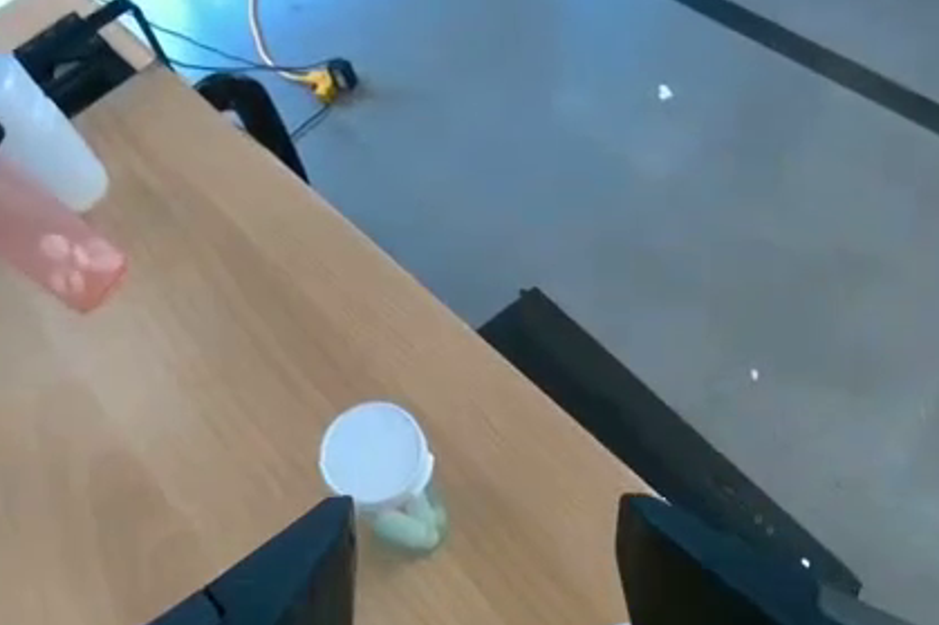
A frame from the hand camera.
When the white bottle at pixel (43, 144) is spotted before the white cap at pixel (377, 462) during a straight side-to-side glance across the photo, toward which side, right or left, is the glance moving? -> right
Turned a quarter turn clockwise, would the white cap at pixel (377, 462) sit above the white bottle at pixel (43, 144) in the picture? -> no
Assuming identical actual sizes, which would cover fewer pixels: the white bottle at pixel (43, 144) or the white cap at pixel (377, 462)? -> the white bottle
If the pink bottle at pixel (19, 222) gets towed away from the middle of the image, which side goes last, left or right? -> right
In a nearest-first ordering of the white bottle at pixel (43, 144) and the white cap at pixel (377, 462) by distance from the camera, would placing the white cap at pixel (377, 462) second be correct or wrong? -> wrong
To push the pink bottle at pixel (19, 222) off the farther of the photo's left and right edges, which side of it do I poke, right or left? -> left
